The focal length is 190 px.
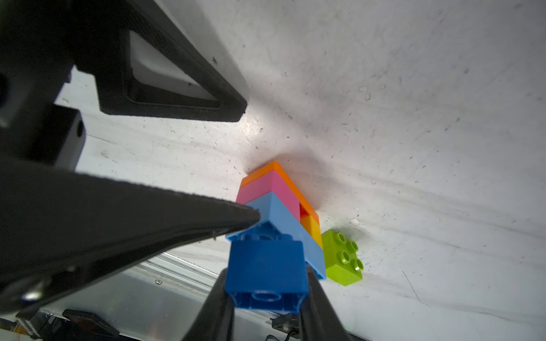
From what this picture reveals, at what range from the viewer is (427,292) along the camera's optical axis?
10.04 inches

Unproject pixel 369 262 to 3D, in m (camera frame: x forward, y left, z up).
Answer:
(0.215, -0.117, -0.097)

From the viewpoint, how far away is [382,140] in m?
0.113

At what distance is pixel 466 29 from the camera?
0.077 m

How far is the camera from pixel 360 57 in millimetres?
87

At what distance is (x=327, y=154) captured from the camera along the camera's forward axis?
12.3cm

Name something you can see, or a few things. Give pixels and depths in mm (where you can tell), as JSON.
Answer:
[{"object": "long light blue brick", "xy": [313, 253]}, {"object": "yellow brick", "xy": [312, 230], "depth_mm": 136}, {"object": "square dark blue brick", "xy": [266, 266]}, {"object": "red brick", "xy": [304, 210], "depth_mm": 147}, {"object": "long orange brick", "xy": [259, 174], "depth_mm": 130}]

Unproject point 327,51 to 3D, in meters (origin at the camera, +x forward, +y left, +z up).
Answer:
(0.086, -0.028, 0.050)

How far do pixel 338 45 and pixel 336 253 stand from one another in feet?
0.469

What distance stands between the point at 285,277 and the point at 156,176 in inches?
4.97

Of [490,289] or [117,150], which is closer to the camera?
[117,150]

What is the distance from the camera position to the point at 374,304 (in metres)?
0.304

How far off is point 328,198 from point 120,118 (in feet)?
0.502

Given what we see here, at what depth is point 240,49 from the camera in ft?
0.292

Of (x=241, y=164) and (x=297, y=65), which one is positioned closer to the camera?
(x=297, y=65)

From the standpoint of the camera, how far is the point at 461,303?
0.271 m

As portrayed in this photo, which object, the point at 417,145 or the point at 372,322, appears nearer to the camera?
the point at 417,145

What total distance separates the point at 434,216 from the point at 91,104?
0.253 meters
